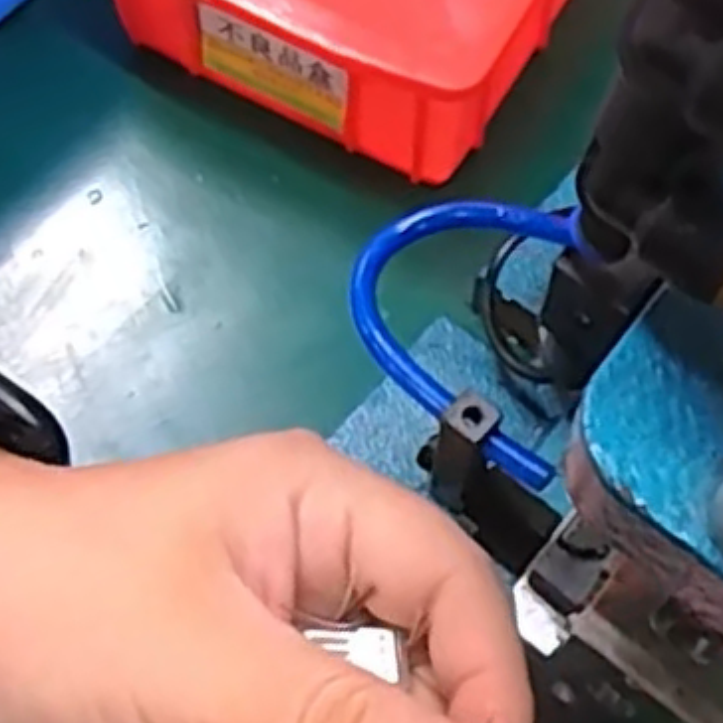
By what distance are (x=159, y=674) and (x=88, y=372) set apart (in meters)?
0.130

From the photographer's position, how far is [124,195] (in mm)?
355

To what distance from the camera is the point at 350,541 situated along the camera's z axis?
0.766ft

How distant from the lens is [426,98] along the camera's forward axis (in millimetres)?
310

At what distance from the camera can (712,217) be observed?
0.410 ft

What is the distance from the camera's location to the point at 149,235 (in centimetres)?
34.8

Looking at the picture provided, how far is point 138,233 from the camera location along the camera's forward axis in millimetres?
348

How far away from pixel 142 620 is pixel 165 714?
18mm

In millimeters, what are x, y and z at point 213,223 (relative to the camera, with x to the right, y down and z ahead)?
(-44, -42, 351)

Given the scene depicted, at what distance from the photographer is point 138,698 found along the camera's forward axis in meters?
0.218

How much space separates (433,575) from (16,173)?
0.206m

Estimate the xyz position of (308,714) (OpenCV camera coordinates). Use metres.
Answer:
(-0.009, 0.060, 0.210)

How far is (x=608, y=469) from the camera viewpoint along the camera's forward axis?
134 mm

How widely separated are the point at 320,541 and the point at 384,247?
0.070 m

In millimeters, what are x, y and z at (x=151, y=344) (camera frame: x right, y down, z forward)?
(-58, -6, 333)

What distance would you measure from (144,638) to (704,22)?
160mm

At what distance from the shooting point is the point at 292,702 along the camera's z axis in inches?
8.35

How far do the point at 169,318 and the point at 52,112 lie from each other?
9.1 cm
